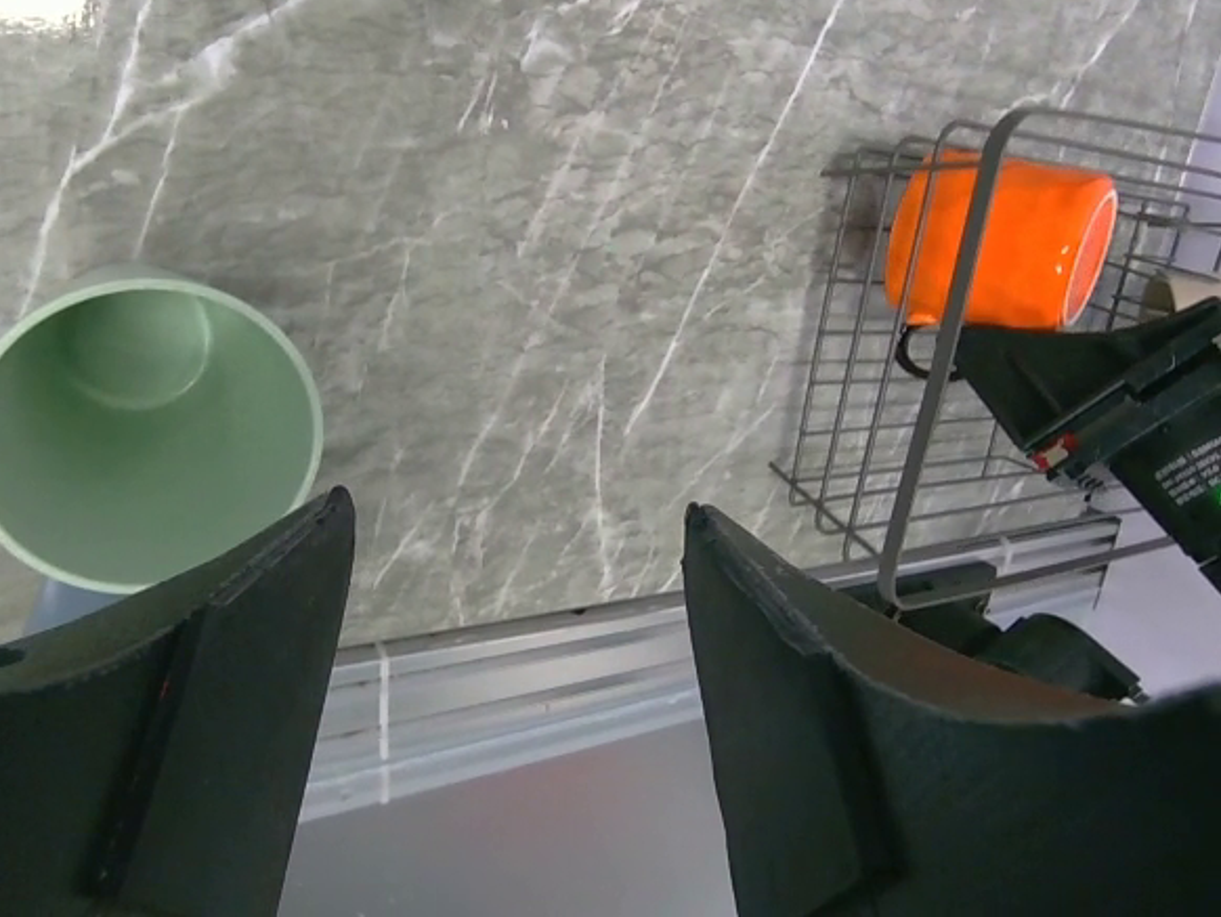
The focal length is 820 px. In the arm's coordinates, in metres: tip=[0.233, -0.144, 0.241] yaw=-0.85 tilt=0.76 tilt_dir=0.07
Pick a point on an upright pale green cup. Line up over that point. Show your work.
Upright pale green cup: pixel (141, 433)
Spot straight below the gripper: (263, 317)
Offset right in the picture ≈ -0.052 m
Offset up in the picture ≈ -0.037 m
Picture right, in the arm's axes = (cos(yaw), sin(yaw)) = (cos(-0.85), sin(-0.85)) = (0.660, -0.751)
Picture up, in the arm's axes = (-sin(yaw), cos(yaw)) = (0.751, 0.660)
Move = offset right × picture right + offset up × picture up = -0.052 × (0.660, -0.751) + (-0.037) × (0.751, 0.660) = (-0.062, 0.015) m
Goal = tip + move = (0.233, -0.144) + (-0.062, 0.015) = (0.171, -0.129) m
Length of the move = √((-0.062)² + 0.015²) = 0.064 m
Already lined up (within 0.02 m)? 0.064 ≥ 0.02, so no
